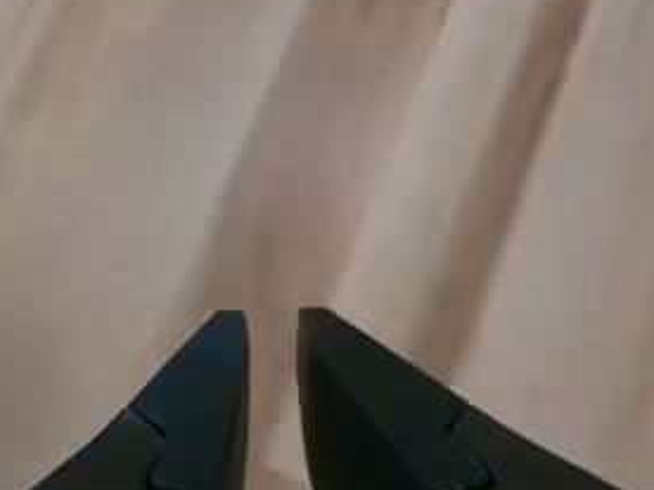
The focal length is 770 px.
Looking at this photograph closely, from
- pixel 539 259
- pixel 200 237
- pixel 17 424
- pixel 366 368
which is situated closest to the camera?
pixel 366 368

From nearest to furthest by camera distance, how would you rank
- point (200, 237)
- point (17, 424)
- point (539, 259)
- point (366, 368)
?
point (366, 368)
point (17, 424)
point (200, 237)
point (539, 259)

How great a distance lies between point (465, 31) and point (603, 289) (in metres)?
0.09

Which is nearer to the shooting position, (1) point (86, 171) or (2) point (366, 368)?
(2) point (366, 368)

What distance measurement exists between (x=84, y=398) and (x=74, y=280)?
0.03 m

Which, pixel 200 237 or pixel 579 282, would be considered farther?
pixel 579 282

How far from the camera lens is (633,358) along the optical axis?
0.25 meters

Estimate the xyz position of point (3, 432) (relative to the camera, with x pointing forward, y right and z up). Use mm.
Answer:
(205, -90, -53)

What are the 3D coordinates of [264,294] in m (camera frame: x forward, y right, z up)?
(0.228, -0.019, -0.015)

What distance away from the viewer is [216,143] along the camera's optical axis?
233 millimetres

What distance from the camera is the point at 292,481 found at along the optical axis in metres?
0.22

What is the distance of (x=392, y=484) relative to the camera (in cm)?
7.1

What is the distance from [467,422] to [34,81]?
0.19 meters

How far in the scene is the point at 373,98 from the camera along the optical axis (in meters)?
0.25

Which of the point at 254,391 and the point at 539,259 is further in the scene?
the point at 539,259

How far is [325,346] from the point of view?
9.2cm

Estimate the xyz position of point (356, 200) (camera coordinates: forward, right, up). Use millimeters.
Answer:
(240, 8, 14)

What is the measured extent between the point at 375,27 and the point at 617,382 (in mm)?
132

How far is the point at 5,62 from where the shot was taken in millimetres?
223

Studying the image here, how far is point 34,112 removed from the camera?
222 mm

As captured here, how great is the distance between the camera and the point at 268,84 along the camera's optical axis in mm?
240

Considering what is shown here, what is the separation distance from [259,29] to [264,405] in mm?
117
